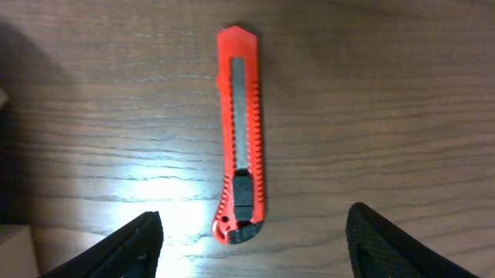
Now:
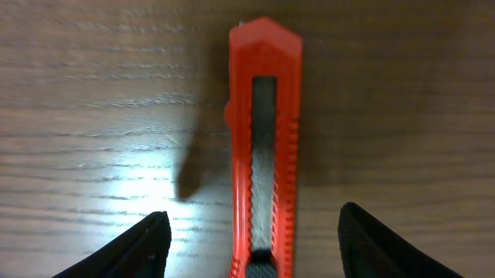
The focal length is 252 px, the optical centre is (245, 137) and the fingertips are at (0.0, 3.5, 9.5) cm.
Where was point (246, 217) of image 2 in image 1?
[231, 145]
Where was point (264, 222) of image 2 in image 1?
[243, 149]
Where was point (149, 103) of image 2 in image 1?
[174, 78]
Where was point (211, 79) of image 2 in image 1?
[208, 62]
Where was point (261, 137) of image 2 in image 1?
[237, 93]
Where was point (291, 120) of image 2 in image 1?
[253, 82]
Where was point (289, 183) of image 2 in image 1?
[256, 121]
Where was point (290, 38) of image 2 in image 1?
[249, 36]
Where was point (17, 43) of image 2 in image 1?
[100, 46]
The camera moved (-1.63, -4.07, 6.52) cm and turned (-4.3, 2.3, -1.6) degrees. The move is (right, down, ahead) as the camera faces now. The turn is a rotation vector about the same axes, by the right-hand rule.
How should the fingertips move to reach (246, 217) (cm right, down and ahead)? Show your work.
In image 1: (231, 145)
Lens distortion: small
Corrected for the turn = (231, 145) rotated by (4.3, -2.3, 1.6) degrees = (221, 126)
Parallax in y = 126 - 217 = -91 px
Pixels from centre = 126 - 137 = -11 px
Depth = (focal length · move down - pixels from centre · move ahead) / parallax = (252 · (-4.07) - (-11) · 6.52) / (-91) = (-1025.64 - (-71.72)) / (-91) = -953.92 / (-91) = 10.5 cm
Right of the camera = (x - centre x) · depth / focal length = (246 - 245) · 10.5 / 252 = 0.0 cm
Down from the camera = (y - centre y) · depth / focal length = (217 - 137) · 10.5 / 252 = 3.3 cm
From the fingertips = (right, down, depth) - fingertips = (0.0, 3.3, 10.5) - (0.0, 3.5, 9.5) = (0.0, -0.2, 1.0) cm
Between the fingers? maybe
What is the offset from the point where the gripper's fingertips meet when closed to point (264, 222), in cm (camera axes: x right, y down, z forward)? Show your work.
In image 1: (243, 149)
Lens distortion: small
Corrected for the turn = (243, 149) rotated by (4.3, -2.3, 1.6) degrees = (233, 130)
Parallax in y = 130 - 222 = -92 px
Pixels from centre = 130 - 137 = -7 px
Depth = (focal length · move down - pixels from centre · move ahead) / parallax = (252 · (-4.07) - (-7) · 6.52) / (-92) = (-1025.64 - (-45.64)) / (-92) = -980 / (-92) = 10.7 cm
Right of the camera = (x - centre x) · depth / focal length = (264 - 245) · 10.7 / 252 = 0.8 cm
Down from the camera = (y - centre y) · depth / focal length = (222 - 137) · 10.7 / 252 = 3.6 cm
From the fingertips = (right, down, depth) - fingertips = (0.8, 3.6, 10.7) - (0.0, 3.5, 9.5) = (0.8, 0.1, 1.2) cm
Between the fingers? maybe
